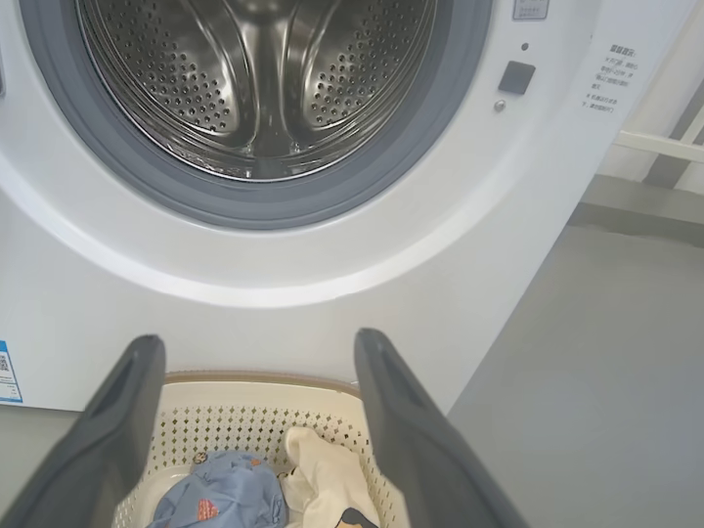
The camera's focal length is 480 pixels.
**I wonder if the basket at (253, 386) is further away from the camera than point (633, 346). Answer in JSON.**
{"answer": false}

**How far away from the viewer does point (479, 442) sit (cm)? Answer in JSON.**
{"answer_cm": 68.8}

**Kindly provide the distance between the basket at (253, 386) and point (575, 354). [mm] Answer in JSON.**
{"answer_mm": 621}

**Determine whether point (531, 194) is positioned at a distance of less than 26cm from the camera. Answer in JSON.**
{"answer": false}

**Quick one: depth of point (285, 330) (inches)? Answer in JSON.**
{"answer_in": 19.4}

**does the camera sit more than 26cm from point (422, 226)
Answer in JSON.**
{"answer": true}

